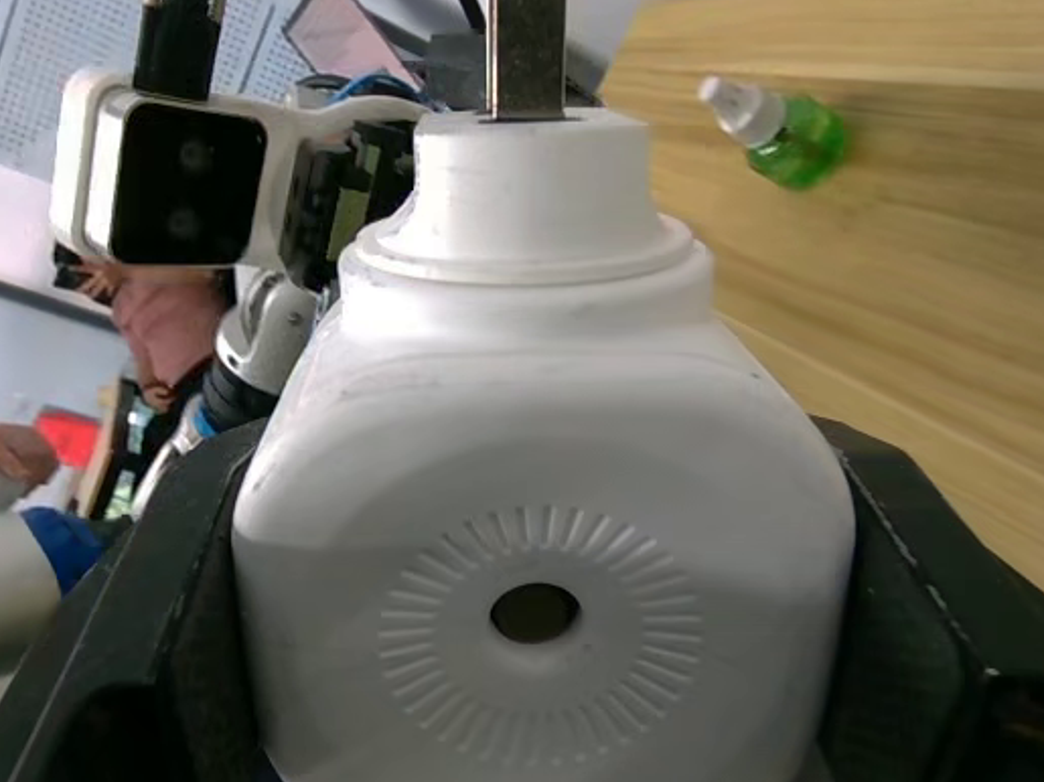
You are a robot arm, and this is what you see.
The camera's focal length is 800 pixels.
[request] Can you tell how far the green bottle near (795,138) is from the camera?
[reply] About 39.1 cm.
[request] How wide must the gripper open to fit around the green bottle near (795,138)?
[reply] About 3.8 cm, judging by the image.
